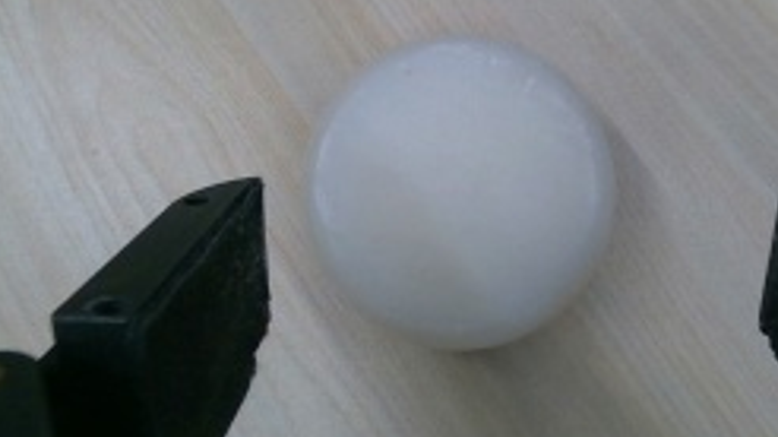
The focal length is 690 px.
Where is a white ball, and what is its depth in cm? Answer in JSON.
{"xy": [460, 163], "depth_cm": 13.7}
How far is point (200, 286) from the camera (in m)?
0.08
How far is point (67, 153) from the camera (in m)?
0.17
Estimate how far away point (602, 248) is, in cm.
13.9
